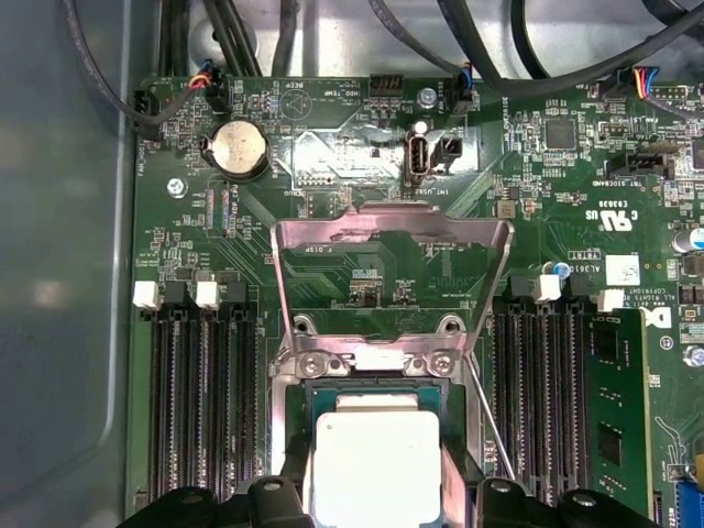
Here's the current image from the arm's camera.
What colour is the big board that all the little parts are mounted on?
The board is green.

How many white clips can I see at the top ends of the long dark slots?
Four white clips.

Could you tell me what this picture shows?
It shows a computer motherboard from above, with a processor under a raised metal frame, memory slots on both sides, cables along the top and dark gripper parts at the bottom edge.

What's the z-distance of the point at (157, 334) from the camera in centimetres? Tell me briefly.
Roughly 15.8 cm from the viewpoint.

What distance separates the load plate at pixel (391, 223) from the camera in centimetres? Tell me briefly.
Roughly 16.1 cm.

